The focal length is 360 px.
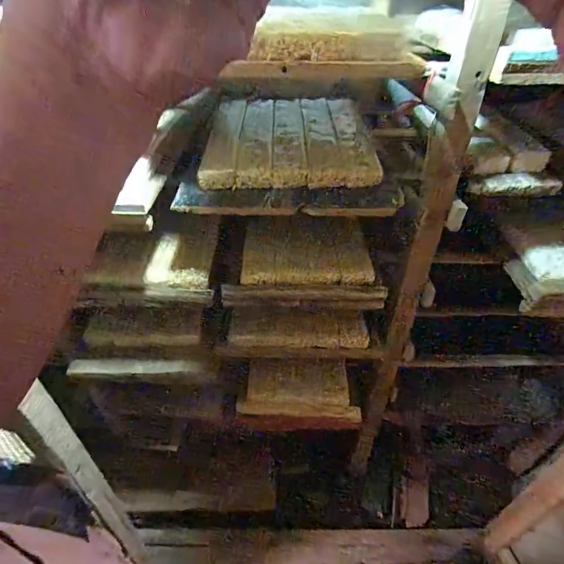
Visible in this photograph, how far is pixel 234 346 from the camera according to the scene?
877mm

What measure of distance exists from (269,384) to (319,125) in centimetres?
62.3

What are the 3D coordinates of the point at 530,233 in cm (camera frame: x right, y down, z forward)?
(51.1, -9.9, 74.5)

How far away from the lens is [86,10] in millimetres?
125

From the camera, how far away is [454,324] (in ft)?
3.009

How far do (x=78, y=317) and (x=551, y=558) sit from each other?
1.407 meters

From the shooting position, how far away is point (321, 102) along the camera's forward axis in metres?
0.872

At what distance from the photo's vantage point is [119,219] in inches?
21.09

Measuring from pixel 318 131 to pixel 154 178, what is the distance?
1.094ft

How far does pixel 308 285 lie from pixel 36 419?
0.471m

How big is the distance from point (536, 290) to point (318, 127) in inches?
21.57

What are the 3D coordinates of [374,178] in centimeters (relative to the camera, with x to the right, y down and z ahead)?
(16.2, -18.1, 63.1)

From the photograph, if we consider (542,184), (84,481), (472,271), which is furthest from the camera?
(472,271)

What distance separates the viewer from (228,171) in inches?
24.52

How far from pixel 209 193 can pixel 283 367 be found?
48.6 cm

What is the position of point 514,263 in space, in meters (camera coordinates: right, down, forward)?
(0.498, -0.039, 0.776)

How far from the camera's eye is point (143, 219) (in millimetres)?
563

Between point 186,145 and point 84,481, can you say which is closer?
point 84,481

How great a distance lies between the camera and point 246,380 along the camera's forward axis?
91.8 centimetres

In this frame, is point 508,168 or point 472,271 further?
point 472,271

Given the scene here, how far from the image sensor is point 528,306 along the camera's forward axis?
0.731m

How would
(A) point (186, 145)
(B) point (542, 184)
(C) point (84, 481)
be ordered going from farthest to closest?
1. (A) point (186, 145)
2. (B) point (542, 184)
3. (C) point (84, 481)

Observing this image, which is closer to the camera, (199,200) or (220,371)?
(199,200)
